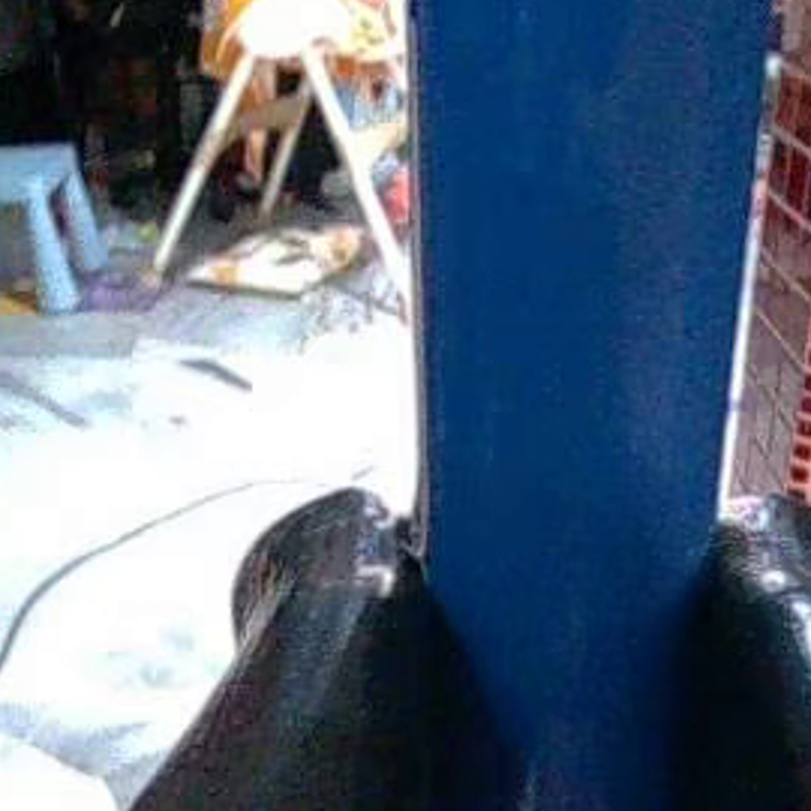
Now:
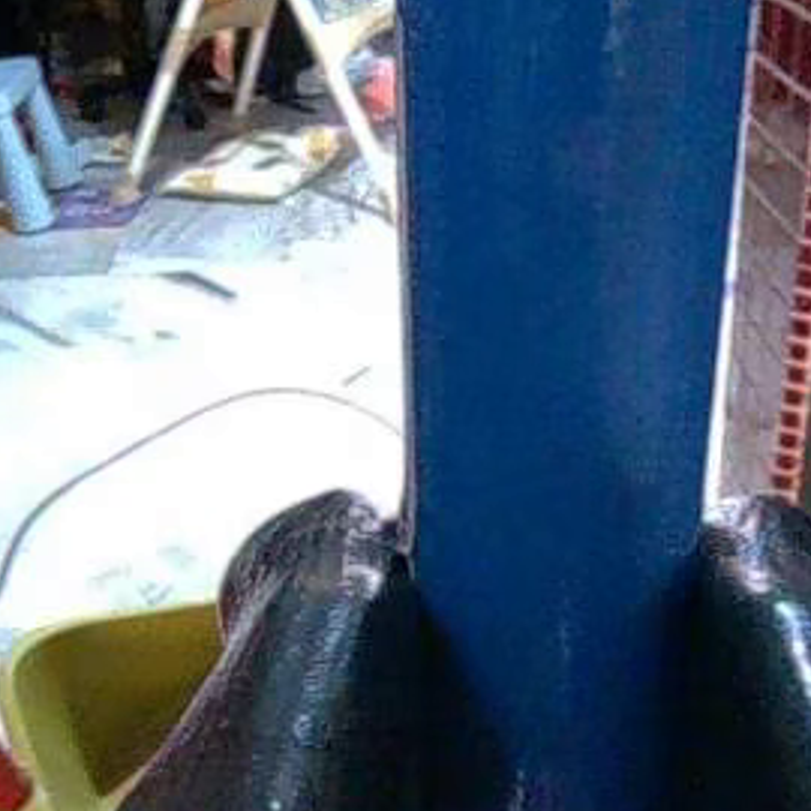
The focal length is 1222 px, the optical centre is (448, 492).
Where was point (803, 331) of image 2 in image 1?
[805, 455]
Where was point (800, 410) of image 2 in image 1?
hidden
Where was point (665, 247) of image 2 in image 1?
on the gripper
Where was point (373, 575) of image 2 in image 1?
on the gripper
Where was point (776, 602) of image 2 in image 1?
on the gripper
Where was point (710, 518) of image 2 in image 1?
on the gripper
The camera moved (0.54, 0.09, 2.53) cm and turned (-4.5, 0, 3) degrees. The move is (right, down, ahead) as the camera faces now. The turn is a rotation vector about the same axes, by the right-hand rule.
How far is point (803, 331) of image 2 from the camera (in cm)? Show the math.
Match in image 1: (805, 455)
Lens distortion: small
Without the rotation = (805, 455) rotated by (4.5, 0, -3) degrees = (802, 340)
Disparity in y = 340 - 331 = 9 px, too small to triangulate
Estimated depth: about 94.6 cm
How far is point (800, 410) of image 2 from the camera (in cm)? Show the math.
Match in image 1: hidden, so can't triangulate
Estimated depth: about 97.7 cm
